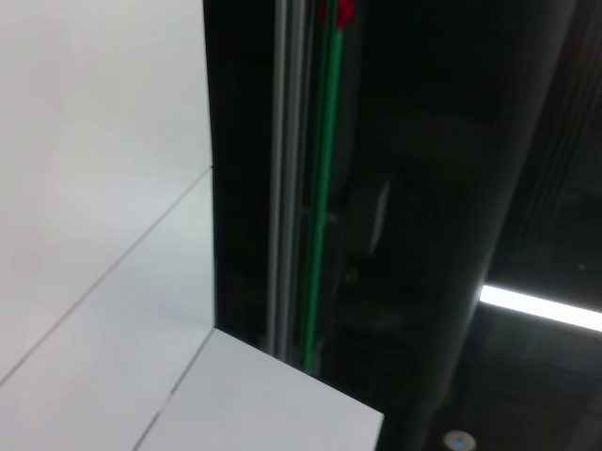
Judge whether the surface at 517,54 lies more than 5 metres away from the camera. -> No.
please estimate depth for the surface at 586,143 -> 2.28 metres.
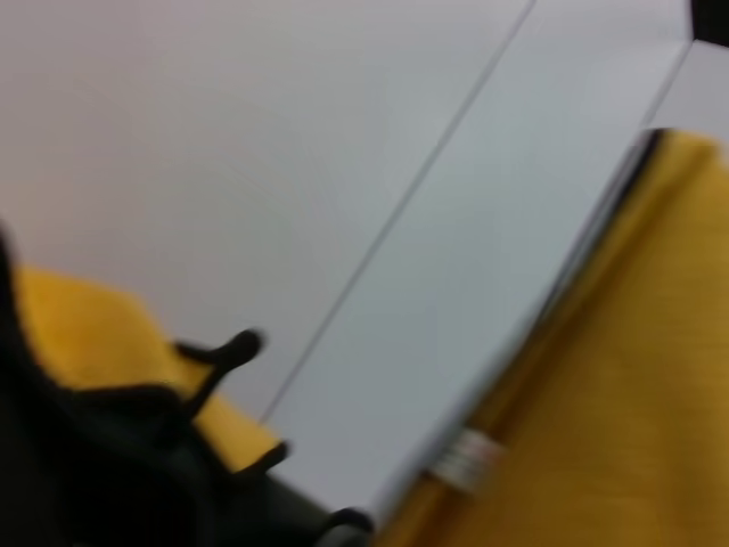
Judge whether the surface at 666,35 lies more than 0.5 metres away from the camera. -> Yes.
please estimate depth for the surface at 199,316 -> 0.55 metres.
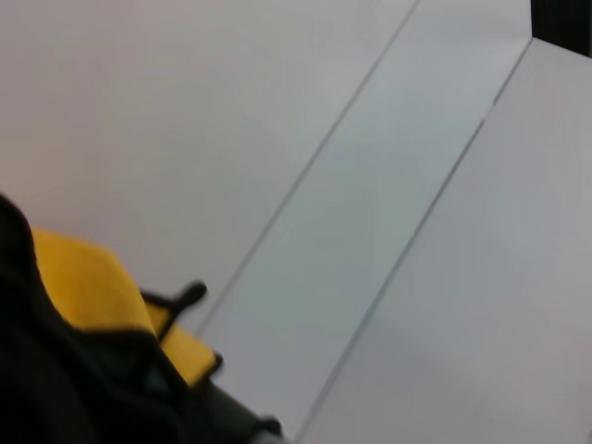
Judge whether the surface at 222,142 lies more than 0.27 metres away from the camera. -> Yes.
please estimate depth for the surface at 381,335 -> 0.96 metres.
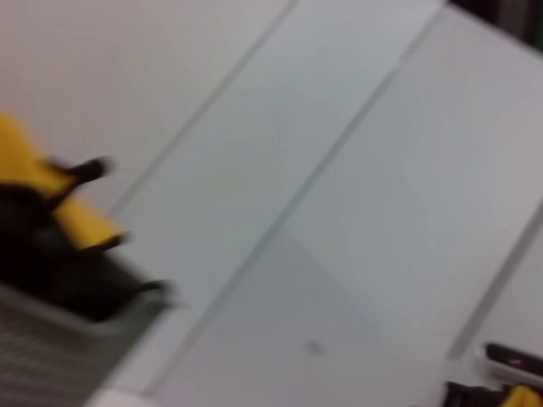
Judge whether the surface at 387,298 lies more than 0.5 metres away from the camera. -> Yes.
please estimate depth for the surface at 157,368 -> 0.80 metres.
